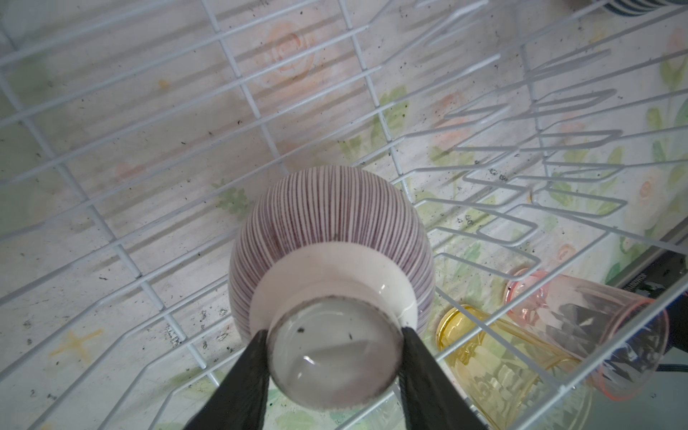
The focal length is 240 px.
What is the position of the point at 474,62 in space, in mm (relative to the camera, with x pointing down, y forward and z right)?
(-123, 221, 128)

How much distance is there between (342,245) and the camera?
93 millimetres

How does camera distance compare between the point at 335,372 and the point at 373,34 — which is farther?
the point at 373,34

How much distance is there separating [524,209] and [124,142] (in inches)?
14.26

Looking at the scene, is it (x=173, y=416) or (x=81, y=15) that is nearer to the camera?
(x=81, y=15)

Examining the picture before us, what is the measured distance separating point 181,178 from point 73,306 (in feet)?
0.357

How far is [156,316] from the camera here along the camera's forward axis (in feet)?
0.513

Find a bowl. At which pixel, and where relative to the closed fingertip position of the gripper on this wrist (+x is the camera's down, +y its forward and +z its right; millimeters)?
(331, 223), offset (-45, 3, -1)

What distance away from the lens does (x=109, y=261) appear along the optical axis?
167 millimetres

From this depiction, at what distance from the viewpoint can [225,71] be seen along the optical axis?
0.556 ft

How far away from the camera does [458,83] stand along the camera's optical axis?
22.0 cm

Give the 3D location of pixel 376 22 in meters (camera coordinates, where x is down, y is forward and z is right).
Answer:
(-0.137, 0.192, 0.032)

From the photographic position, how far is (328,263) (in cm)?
9.0

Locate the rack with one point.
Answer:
(140,276)

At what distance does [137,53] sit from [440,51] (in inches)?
9.00

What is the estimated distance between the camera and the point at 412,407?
0.084 m

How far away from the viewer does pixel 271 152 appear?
0.184 m

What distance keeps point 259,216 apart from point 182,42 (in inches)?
5.36
